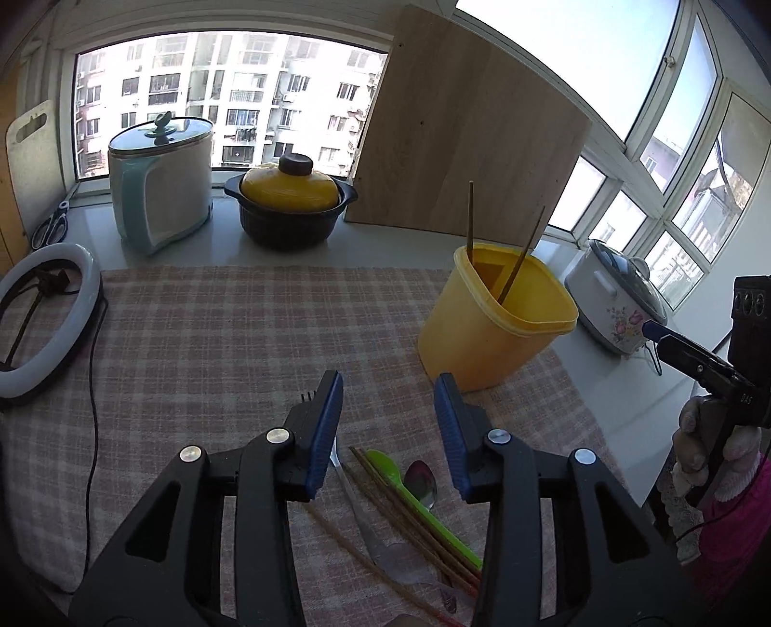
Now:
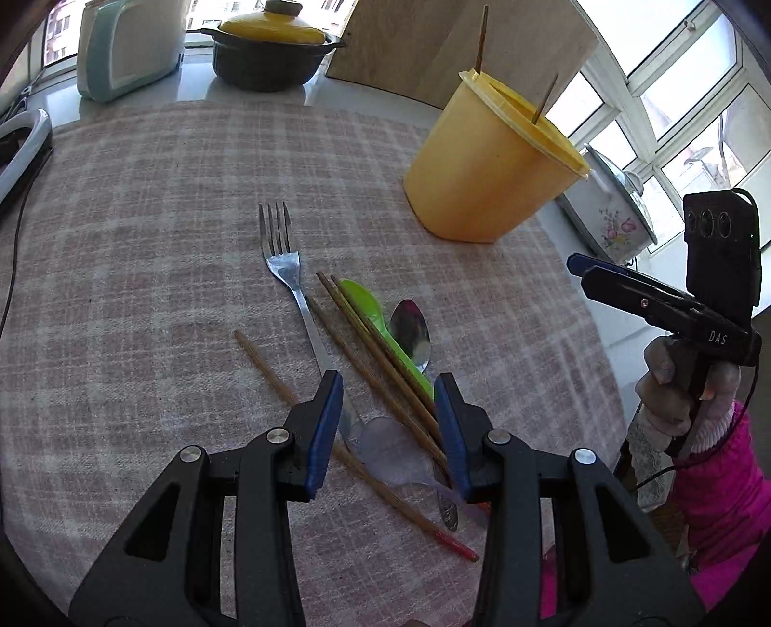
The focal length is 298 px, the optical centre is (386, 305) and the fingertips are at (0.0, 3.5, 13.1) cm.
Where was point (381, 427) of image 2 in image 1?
[398, 548]
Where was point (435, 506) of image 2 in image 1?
[438, 597]
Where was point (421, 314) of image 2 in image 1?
[429, 470]
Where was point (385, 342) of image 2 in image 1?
[400, 492]
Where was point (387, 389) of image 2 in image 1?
[402, 524]
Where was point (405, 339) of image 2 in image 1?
[416, 493]
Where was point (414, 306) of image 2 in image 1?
[423, 465]
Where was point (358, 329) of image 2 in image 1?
[380, 484]
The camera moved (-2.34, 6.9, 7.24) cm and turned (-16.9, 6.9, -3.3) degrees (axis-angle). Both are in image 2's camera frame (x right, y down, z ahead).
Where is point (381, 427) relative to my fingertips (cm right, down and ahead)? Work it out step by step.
Same point in image 1: (398, 548)
Lens distortion: too large to triangulate
Estimated depth ≈ 17.2 cm
Right of the camera ≈ -0.3 cm
Down from the camera ≈ 7.5 cm
From the fingertips = (right, down, depth) - fingertips = (-0.3, 7.5, 17.2) - (0.0, 3.5, 13.1) = (-0.3, 4.0, 4.1) cm
Is that point where the fingertips would close? no
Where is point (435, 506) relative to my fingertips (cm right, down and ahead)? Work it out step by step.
Same point in image 1: (438, 597)
Lens distortion: too large to triangulate
Estimated depth ≈ 16.1 cm
Right of the camera ≈ 3.2 cm
Down from the camera ≈ 13.3 cm
From the fingertips = (right, down, depth) - fingertips = (3.2, 13.3, 16.1) - (0.0, 3.5, 13.1) = (3.2, 9.8, 3.0) cm
Is that point where the fingertips would close? no
